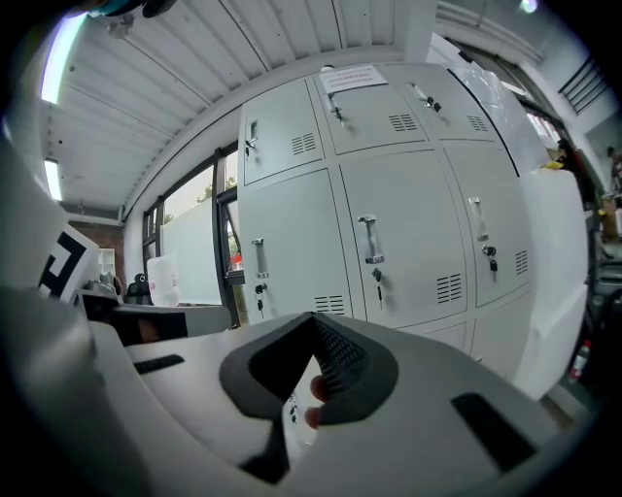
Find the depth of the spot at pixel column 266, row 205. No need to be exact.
40 cm

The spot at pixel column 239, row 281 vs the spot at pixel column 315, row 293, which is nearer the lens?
the spot at pixel column 315, row 293

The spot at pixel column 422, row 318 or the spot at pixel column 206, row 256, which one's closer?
the spot at pixel column 422, row 318

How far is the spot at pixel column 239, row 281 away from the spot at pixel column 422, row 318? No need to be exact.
141 cm

